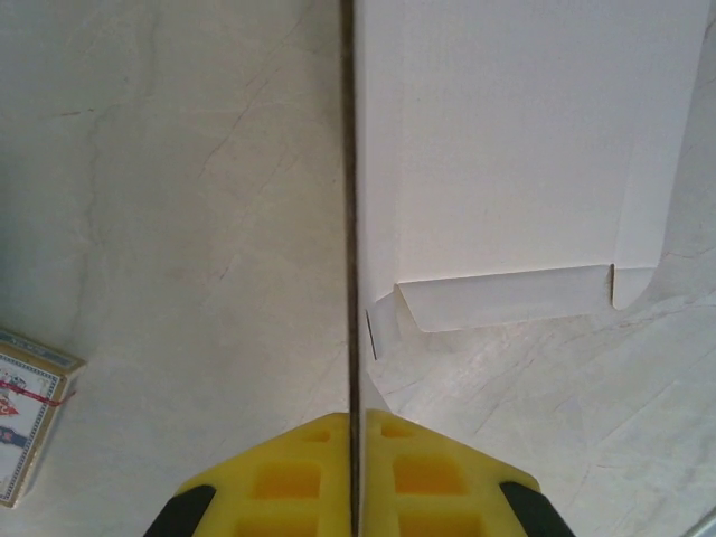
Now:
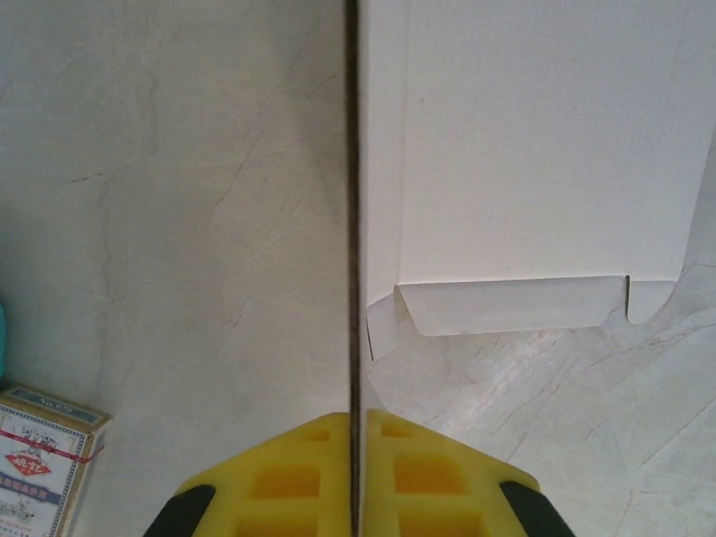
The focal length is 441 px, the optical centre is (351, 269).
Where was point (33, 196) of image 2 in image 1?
[16, 125]
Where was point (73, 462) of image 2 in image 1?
[42, 405]
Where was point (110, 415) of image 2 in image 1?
[84, 360]
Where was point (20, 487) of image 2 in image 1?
out of view
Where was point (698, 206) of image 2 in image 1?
[676, 198]
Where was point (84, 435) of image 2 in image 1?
[56, 378]
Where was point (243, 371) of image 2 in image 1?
[225, 325]
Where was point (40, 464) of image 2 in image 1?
[7, 405]
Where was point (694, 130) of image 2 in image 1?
[680, 124]
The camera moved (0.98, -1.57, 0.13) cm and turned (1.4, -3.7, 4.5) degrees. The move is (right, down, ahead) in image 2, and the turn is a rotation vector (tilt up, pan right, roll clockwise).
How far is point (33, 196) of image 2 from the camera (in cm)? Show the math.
Match in image 1: (16, 125)
Lens distortion: small
Without the rotation = (16, 125) rotated by (-1.4, 3.7, -4.5) degrees = (52, 167)
Shift in y = 167 - 196 = -29 px
Pixels from centre = 167 - 269 = -102 px
Depth = (focal length * move down - pixels from centre * move ahead) / shift = (441 * (-1.57) - (-102) * 0.13) / (-29) = (-692.37 - (-13.26)) / (-29) = -679.11 / (-29) = 23.4 cm
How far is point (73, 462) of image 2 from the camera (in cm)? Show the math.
Match in image 1: (42, 405)
Lens distortion: small
Without the rotation = (42, 405) rotated by (-1.4, 3.7, -4.5) degrees = (92, 433)
Shift in y = 433 - 462 = -29 px
Pixels from centre = 433 - 269 = 164 px
Depth = (focal length * move down - pixels from centre * move ahead) / shift = (441 * (-1.57) - 164 * 0.13) / (-29) = (-692.37 - 21.32) / (-29) = -713.69 / (-29) = 24.6 cm
